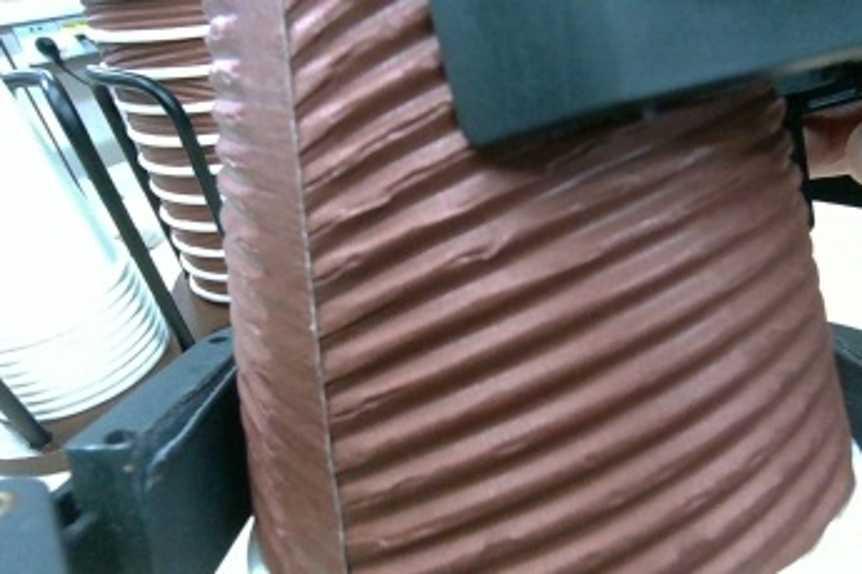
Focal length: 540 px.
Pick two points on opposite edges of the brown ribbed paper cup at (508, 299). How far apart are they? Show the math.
Actual size ≈ 5.8 cm
Edge pixels: (233, 299), (820, 299)
Apparent size = 820 - 233 = 587 px
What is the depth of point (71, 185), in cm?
21.1
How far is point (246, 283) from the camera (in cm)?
5.1
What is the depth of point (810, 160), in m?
0.110
